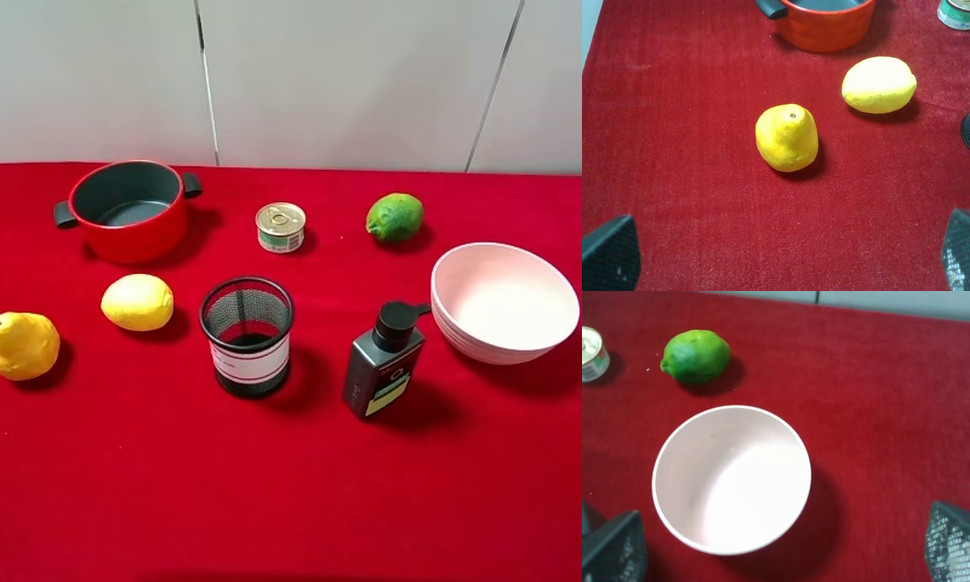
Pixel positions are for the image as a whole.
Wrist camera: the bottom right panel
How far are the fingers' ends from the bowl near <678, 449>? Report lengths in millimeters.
279 mm.

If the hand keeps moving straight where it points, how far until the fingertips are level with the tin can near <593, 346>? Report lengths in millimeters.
372 mm.

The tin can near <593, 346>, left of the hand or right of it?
Left.

